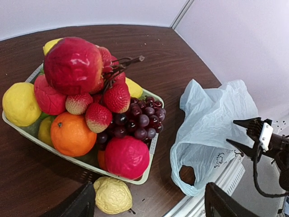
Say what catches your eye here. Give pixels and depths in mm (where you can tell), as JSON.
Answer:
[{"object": "lumpy yellow lemon-like fruit", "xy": [112, 195], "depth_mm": 224}, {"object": "perforated basket", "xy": [151, 149]}, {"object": "big red apple", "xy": [72, 65], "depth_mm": 136}, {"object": "worktop", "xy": [171, 49], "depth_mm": 683}, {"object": "smooth lemon", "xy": [18, 104], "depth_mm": 172}]

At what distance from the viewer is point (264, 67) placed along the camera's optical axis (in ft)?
1.887

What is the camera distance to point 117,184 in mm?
242

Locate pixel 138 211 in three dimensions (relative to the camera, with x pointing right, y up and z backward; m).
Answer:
(-0.021, -0.215, -0.285)

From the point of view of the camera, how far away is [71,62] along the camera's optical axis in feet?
0.440

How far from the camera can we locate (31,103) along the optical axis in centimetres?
18.9

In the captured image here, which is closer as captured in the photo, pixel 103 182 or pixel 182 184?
pixel 103 182

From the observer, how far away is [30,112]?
7.46 inches

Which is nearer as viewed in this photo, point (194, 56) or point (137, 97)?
point (137, 97)

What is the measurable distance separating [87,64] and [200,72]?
0.645 metres

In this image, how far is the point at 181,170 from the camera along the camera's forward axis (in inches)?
14.97

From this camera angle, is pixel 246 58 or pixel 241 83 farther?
pixel 246 58

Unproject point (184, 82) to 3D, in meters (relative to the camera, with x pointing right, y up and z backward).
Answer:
(0.146, 0.124, -0.586)

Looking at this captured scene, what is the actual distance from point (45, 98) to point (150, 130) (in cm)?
17.1

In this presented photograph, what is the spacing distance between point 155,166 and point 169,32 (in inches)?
29.08

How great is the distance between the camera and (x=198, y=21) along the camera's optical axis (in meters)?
0.754

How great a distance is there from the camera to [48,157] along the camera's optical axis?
10.35 inches

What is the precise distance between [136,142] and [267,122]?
28.4cm
